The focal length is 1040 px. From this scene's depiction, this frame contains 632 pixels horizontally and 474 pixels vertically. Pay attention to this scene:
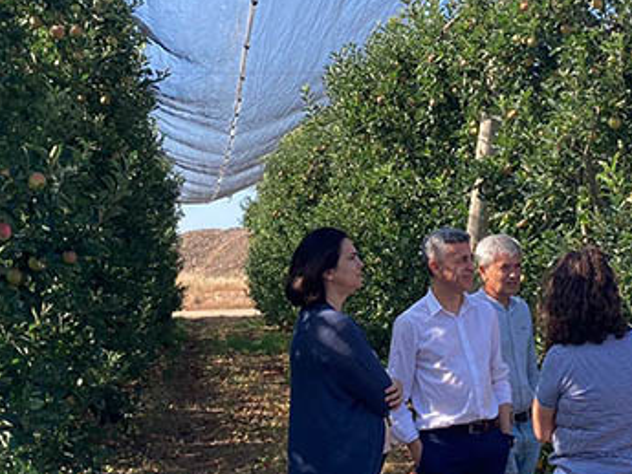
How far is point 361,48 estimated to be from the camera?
565 inches

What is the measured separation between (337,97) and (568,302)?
9.06 m

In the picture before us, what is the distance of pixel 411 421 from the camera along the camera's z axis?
4190 mm

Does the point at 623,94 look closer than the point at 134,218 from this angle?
Yes

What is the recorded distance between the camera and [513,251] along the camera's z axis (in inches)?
193

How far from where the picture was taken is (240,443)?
423 inches

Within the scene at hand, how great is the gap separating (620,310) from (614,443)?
48cm

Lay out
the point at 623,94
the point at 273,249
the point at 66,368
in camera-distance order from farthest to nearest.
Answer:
the point at 273,249 → the point at 66,368 → the point at 623,94

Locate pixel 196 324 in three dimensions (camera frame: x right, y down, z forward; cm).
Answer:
(-329, 250, 2977)

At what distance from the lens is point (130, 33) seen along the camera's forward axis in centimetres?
1029

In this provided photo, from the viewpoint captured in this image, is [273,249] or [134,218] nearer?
[134,218]

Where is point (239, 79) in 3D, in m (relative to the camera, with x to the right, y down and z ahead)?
(-1.18, -2.49, 17.13)

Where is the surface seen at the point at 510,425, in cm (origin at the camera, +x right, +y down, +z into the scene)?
(86, 83, 449)

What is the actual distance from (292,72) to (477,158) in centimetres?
893

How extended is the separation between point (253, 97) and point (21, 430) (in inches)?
522

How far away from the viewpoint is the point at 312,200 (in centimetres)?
1666

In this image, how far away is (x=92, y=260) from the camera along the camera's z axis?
860cm

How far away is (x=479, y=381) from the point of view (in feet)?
14.4

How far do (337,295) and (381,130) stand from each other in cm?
655

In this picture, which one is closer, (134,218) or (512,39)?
(512,39)

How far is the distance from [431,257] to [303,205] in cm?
1237

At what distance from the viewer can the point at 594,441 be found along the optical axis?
136 inches

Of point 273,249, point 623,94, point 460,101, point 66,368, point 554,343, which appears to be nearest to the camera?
point 554,343
